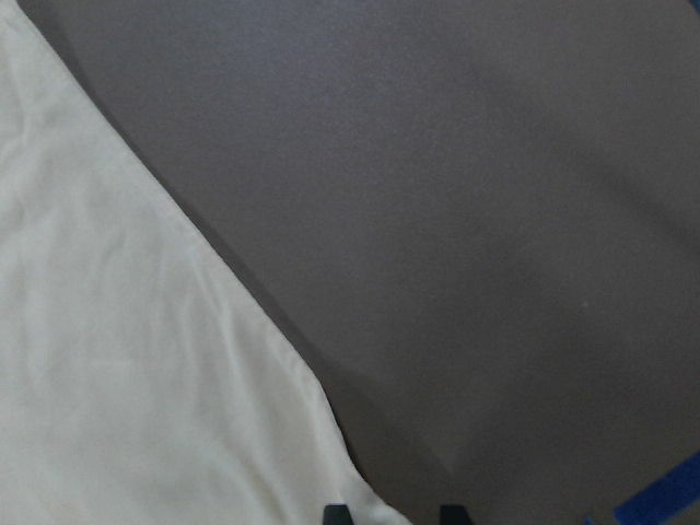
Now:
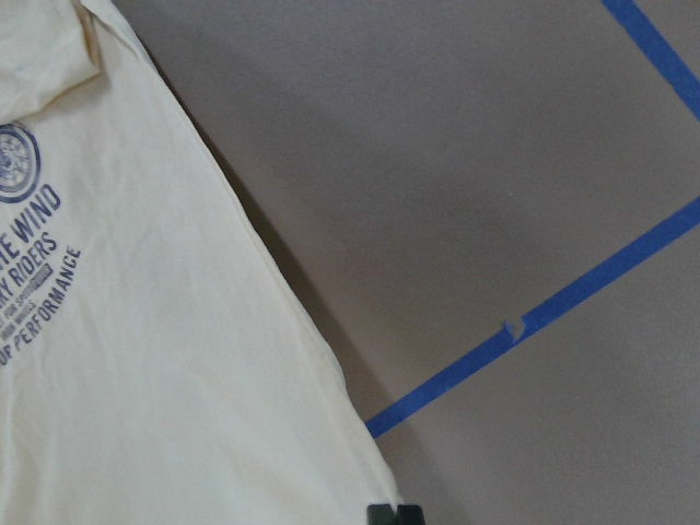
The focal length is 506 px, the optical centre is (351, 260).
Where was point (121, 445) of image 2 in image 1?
out of view
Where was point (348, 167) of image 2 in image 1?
[330, 254]
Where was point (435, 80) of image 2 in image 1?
[463, 131]
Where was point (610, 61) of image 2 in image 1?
out of view
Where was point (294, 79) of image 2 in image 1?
[256, 126]
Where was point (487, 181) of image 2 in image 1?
[545, 280]
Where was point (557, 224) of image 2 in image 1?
[661, 352]
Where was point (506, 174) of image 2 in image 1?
[576, 271]
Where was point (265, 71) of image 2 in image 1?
[214, 115]
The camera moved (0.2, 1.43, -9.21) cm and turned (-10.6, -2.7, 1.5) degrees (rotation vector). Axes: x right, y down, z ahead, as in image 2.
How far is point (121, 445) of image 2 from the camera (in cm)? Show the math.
Same point in image 1: out of view, so can't triangulate
Estimated depth ≈ 28.3 cm
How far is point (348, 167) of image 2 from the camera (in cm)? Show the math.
Same point in image 1: (330, 254)
Lens distortion: small
Without the rotation = (330, 254) rotated by (10.6, 2.7, -1.5) degrees = (352, 159)
Parallax in y = 159 - 167 = -8 px, too small to triangulate
Estimated depth ≈ 26.2 cm
